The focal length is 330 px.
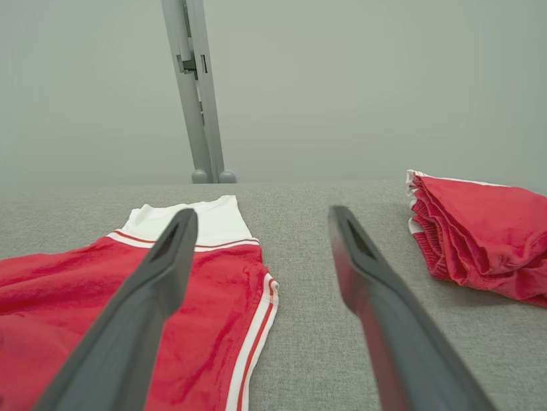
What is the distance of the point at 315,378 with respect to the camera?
8.87 inches

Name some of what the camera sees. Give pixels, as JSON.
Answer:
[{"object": "garment", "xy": [26, 312]}]

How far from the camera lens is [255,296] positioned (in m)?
0.273

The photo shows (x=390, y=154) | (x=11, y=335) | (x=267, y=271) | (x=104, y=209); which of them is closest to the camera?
(x=11, y=335)

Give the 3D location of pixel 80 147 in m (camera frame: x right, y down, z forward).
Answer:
(-0.471, -0.140, 0.767)

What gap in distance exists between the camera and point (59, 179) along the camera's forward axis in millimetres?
819

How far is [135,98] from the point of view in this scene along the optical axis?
0.700 metres

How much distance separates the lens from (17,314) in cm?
25.0

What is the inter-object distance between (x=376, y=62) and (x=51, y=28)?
661 mm

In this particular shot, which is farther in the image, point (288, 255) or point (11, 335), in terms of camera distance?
point (288, 255)

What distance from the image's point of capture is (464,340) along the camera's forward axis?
0.246 meters

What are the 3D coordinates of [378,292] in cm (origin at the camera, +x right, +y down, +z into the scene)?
(2.5, 2.0, 8.0)

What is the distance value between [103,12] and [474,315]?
2.483 feet

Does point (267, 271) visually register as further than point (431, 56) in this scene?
No

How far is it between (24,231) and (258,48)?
0.500 m

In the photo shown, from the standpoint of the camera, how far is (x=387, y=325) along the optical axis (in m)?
0.073

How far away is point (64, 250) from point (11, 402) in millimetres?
188

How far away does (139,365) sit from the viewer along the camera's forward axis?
0.214 ft
